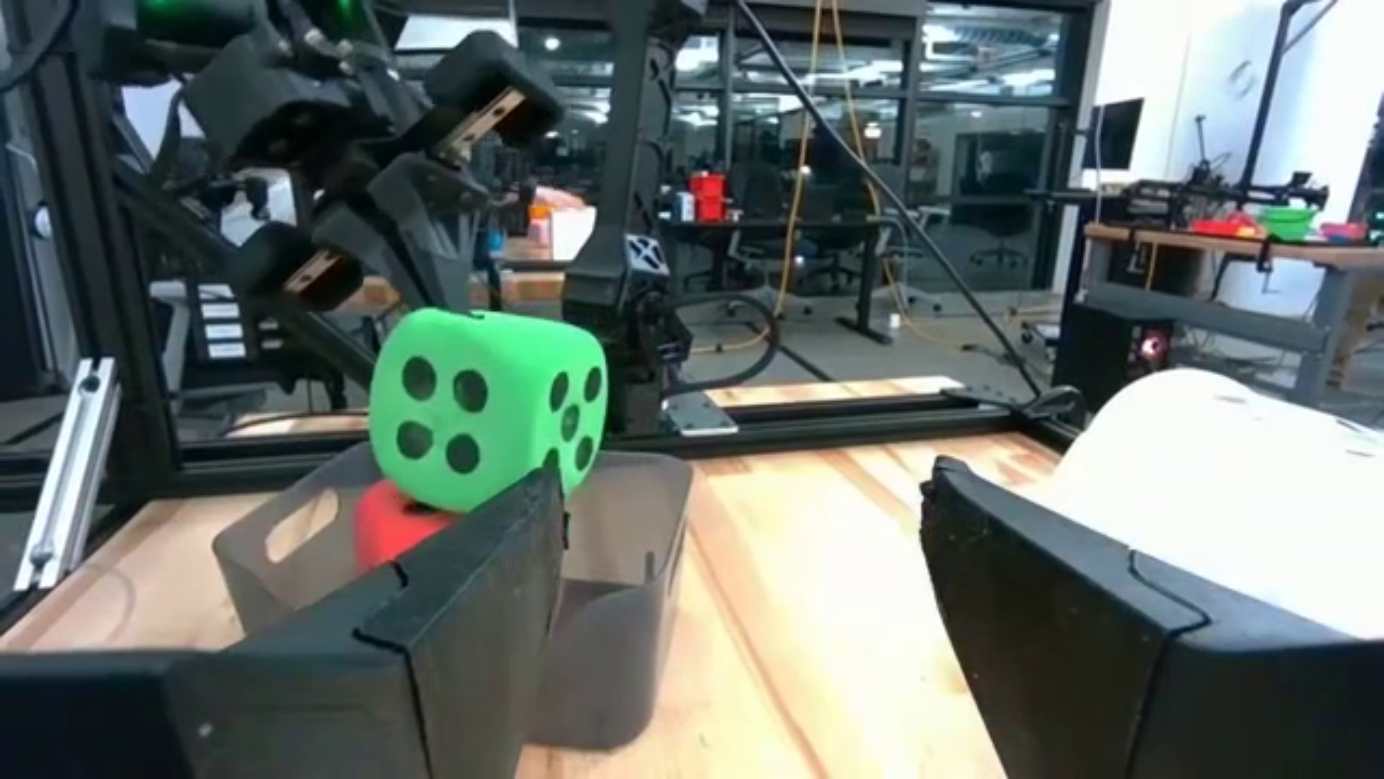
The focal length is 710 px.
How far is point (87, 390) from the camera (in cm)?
45.9
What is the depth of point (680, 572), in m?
0.42
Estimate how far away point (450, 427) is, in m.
0.28
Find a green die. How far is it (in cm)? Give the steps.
Pixel: (487, 401)
Edge pixels: (371, 405), (604, 421)
Span in pixels = sqrt((604 - 371)^2 + (421 - 405)^2) = 234 px
Actual span ≈ 9.7 cm
Depth = focal length * actual span / span in pixels = 710 * 9.7 / 234 = 29.4 cm
